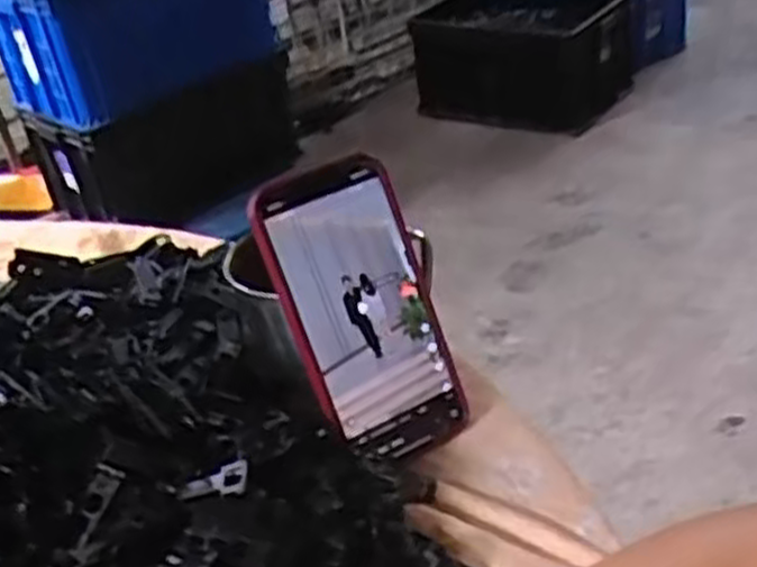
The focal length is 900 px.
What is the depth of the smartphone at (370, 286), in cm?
46.1
